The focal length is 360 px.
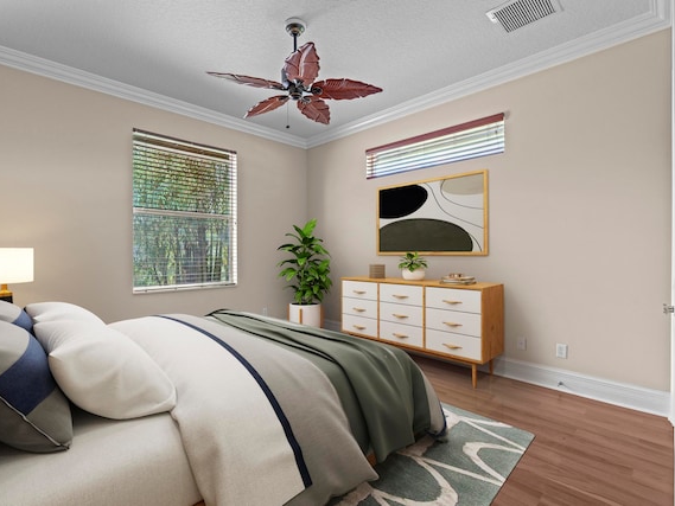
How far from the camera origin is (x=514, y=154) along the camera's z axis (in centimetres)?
319

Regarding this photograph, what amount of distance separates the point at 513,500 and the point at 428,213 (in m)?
2.61

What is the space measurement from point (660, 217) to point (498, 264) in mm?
1132

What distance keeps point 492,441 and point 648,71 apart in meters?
2.70

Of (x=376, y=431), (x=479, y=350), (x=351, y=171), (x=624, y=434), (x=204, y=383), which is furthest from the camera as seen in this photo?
(x=351, y=171)

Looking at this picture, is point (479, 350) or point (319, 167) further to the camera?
point (319, 167)

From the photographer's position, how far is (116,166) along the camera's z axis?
3440 mm

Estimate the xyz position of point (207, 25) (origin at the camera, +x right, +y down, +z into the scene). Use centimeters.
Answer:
(-93, -161, 254)

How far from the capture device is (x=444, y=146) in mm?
3657

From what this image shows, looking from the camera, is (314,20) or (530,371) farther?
(530,371)

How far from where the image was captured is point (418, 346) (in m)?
3.30

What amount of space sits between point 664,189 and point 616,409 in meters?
1.56

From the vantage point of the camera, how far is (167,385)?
1301 millimetres

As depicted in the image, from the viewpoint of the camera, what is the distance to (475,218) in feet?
11.2

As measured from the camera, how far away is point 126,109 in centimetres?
349

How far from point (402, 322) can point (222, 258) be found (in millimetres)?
2232

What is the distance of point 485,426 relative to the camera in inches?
89.6

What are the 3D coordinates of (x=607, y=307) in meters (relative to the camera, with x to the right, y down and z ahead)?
(2.00, 0.41, 2.73)

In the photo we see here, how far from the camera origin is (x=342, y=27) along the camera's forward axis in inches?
102

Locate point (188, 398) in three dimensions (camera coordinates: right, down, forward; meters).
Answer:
(-0.53, 0.51, 1.26)

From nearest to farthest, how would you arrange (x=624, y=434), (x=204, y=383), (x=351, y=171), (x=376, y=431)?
1. (x=204, y=383)
2. (x=376, y=431)
3. (x=624, y=434)
4. (x=351, y=171)

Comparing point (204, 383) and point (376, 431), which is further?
point (376, 431)

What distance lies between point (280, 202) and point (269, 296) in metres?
1.26
